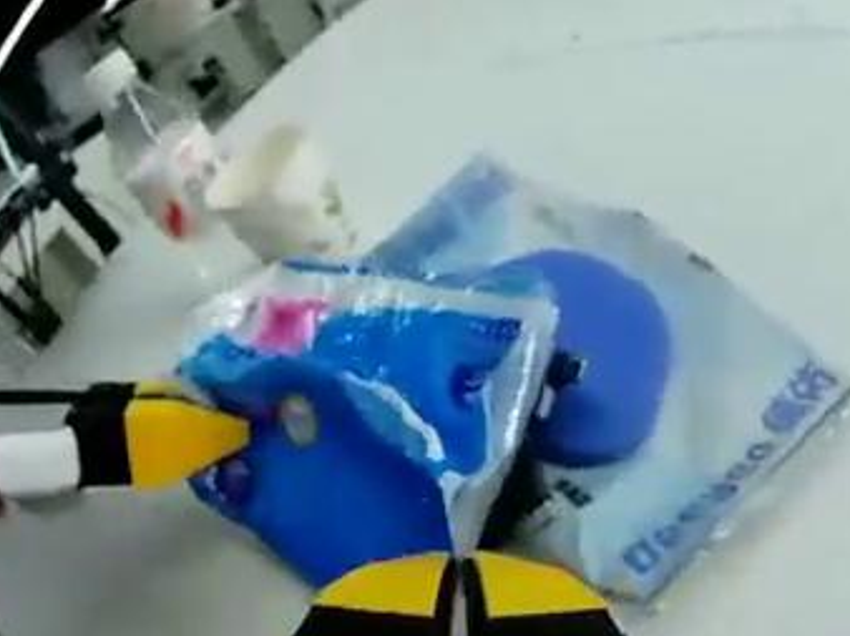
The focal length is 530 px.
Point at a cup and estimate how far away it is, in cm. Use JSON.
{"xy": [275, 194], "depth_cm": 24.2}
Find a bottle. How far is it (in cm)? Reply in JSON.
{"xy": [162, 149], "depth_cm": 25.1}
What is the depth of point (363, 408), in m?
0.153
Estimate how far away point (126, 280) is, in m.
0.464
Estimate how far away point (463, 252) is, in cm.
25.6
